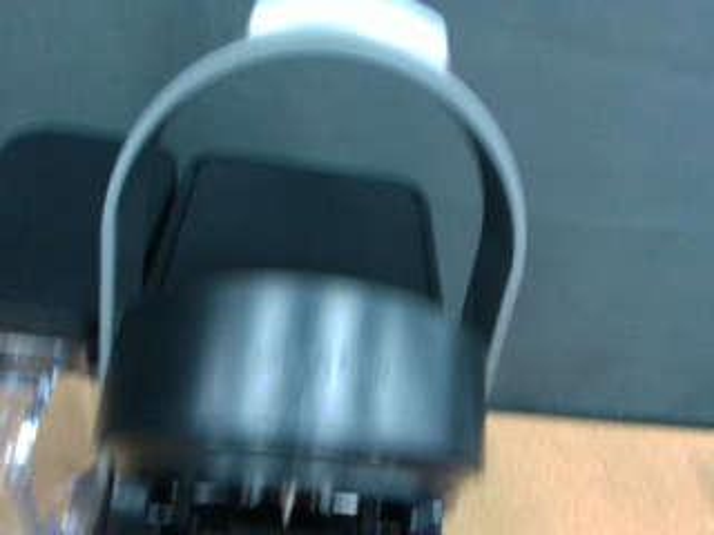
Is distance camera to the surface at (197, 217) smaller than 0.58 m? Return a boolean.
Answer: true
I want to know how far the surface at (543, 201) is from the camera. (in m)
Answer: 0.54 m
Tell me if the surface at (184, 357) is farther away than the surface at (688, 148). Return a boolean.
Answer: false
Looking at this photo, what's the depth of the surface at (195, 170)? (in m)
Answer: 0.33 m
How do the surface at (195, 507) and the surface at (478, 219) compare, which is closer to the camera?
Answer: the surface at (195, 507)
